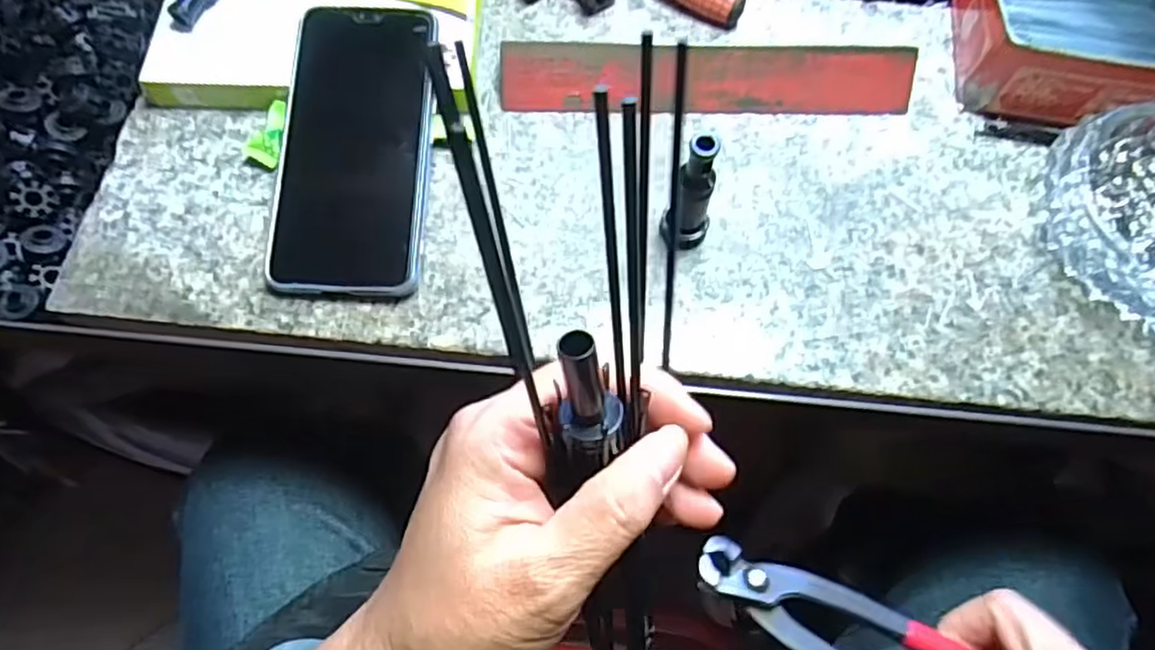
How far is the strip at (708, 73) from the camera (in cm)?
37.0
